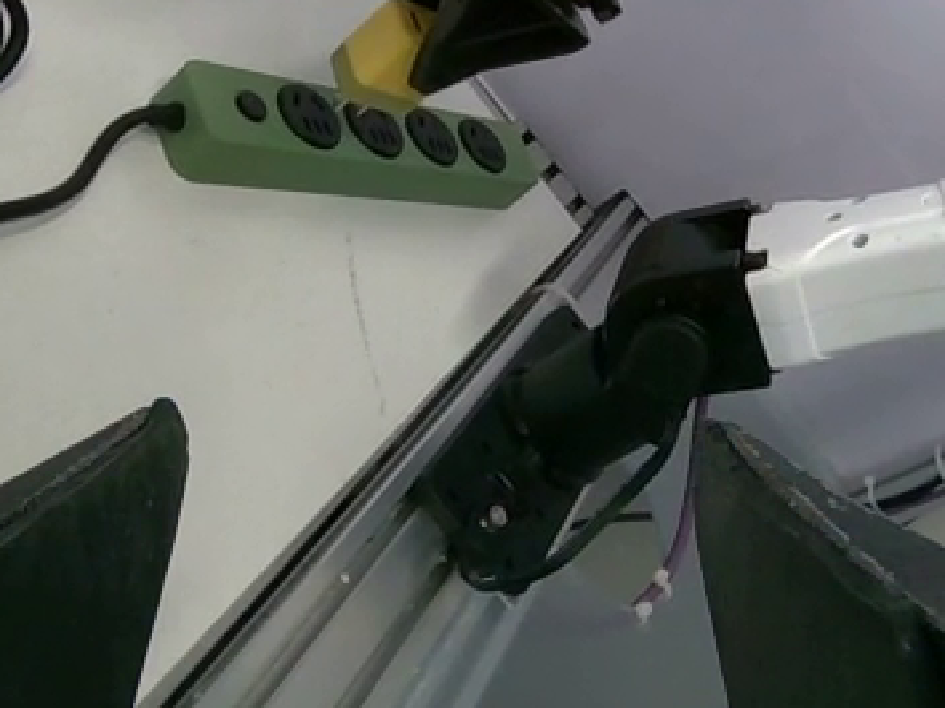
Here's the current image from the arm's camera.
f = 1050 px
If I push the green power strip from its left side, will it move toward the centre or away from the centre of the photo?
toward the centre
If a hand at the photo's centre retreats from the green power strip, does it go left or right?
right
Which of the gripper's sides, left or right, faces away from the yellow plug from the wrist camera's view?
right
